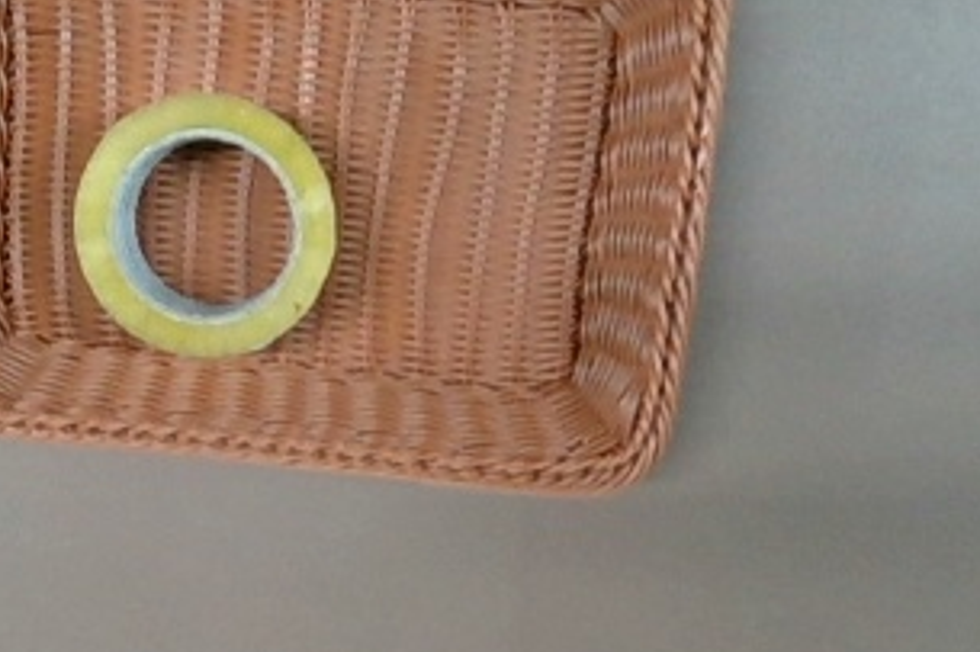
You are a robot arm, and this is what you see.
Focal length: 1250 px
Operator: Would pulling the tape to the left bring it closer to the centre of the photo?
Robot: no
Operator: If the robot turns its camera a little to the left, does the tape move toward the middle of the view?
Robot: yes
Operator: If both were moved onto an empty tray, which would take up more of its surface, the tape or the brown basket at 493,59?
Robot: the brown basket
Operator: Suppose a life-size photo of the brown basket at 493,59 is scaled to the real-world size of the tape. Does it get reduced?
Robot: yes
